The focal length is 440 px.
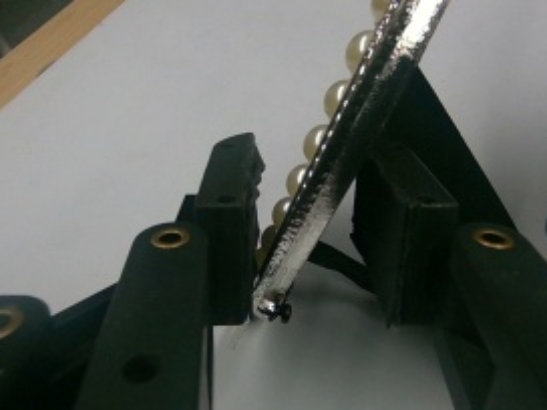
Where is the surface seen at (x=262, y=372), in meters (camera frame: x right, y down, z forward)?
(-0.005, 0.071, 0.186)

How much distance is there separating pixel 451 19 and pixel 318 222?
29.0 centimetres

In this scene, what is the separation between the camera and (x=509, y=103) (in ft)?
0.839

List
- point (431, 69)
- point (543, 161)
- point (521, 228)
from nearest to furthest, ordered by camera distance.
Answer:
point (521, 228) → point (543, 161) → point (431, 69)

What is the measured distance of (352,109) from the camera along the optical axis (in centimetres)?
8.4

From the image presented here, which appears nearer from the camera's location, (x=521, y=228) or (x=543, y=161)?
(x=521, y=228)

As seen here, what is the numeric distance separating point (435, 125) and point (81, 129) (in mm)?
261

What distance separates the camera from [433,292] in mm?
87

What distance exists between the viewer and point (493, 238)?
78mm

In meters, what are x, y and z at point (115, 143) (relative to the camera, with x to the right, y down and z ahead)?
(-0.105, -0.041, 0.289)

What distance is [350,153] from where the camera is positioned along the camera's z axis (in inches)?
3.47

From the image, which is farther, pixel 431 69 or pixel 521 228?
pixel 431 69

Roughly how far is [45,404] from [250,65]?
28.9 cm

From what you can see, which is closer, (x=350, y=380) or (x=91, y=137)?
(x=350, y=380)

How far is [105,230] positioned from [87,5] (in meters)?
0.323

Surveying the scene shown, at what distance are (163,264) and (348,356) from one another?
13.4 cm

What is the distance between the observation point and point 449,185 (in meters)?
0.125

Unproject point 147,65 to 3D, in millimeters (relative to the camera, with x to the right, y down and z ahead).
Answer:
(-98, -110, 339)

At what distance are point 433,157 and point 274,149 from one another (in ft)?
0.501

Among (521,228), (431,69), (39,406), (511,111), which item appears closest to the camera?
(39,406)

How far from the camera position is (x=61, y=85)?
34.0 centimetres

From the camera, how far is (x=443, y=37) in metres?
0.305

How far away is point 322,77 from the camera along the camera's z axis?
297 mm
